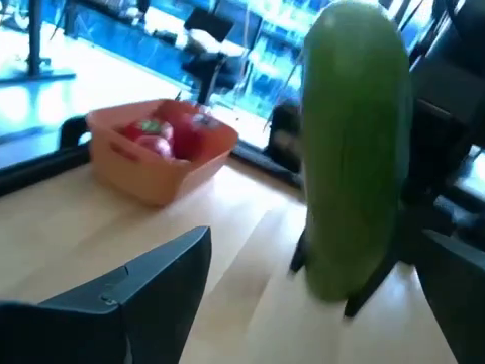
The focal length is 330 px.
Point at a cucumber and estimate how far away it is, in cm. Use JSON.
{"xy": [353, 152], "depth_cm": 11.0}
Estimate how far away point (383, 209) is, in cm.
12.5
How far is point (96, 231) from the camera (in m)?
0.34
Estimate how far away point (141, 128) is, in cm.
44.0
